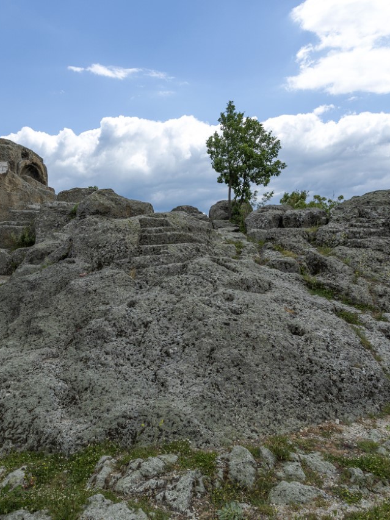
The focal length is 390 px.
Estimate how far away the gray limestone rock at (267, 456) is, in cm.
450.4
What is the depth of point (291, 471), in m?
4.31
